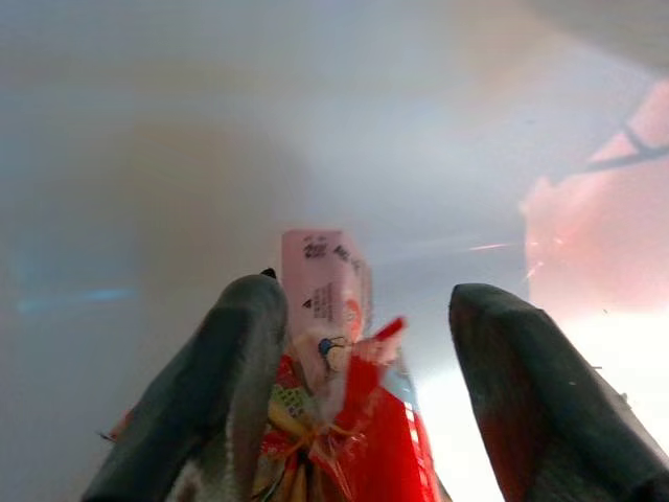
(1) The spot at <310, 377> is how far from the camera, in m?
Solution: approx. 0.103m
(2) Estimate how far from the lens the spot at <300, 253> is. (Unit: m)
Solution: approx. 0.123m
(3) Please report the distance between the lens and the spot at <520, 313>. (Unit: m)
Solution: approx. 0.074m
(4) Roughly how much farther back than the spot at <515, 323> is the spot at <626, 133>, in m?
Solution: approx. 0.167m
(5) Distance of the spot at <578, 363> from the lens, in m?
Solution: approx. 0.064m
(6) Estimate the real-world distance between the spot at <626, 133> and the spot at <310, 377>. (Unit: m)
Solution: approx. 0.238m
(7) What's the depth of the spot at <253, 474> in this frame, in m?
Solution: approx. 0.074m
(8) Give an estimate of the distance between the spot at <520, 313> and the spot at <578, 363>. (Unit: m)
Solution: approx. 0.013m
